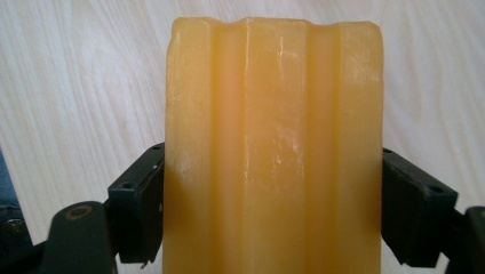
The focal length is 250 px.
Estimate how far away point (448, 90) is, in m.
0.158
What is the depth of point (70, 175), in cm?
14.6
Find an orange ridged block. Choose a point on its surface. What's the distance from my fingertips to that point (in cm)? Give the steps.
Where the fingertips would meet: pixel (261, 151), depth ≈ 11.2 cm
Orange ridged block: pixel (271, 206), depth ≈ 7.4 cm
Ahead = object depth - fingertip depth = 7.4 - 11.2 = -3.8 cm
Right of the fingertips ≈ 0.0 cm
Down from the fingertips ≈ 1.4 cm
Distance = √(ahead² + right² + down²) = √((-3.8)² + 0.0² + 1.4²) = 4.0 cm
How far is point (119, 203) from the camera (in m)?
0.063
